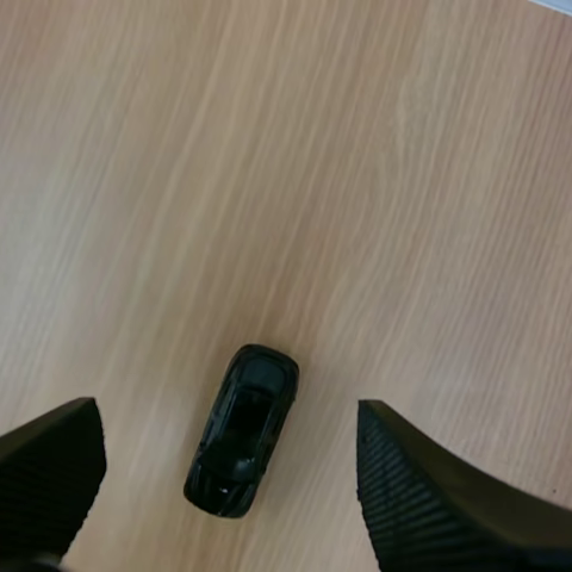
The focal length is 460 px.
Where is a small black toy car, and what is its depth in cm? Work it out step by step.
Pixel: (259, 390)
Edge pixels: (209, 511), (273, 351)
Apparent span = √((273 - 209)² + (511 - 351)²) = 172 px
Actual span ≈ 6.7 cm
Depth = focal length × actual span / apparent span = 460 × 6.7 / 172 = 17.9 cm
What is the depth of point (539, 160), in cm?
19.2
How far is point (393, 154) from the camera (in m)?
0.190
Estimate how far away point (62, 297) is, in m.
0.187
